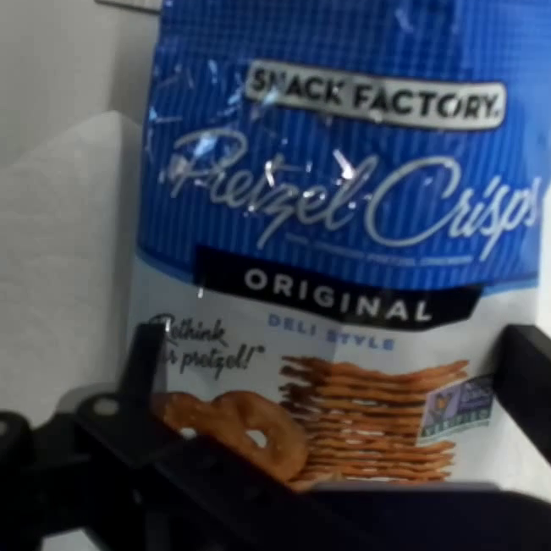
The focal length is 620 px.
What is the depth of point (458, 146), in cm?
12.5
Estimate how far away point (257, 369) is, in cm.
14.5
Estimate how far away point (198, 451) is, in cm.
9.5
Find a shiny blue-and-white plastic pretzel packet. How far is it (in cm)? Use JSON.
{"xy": [337, 203], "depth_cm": 13.1}
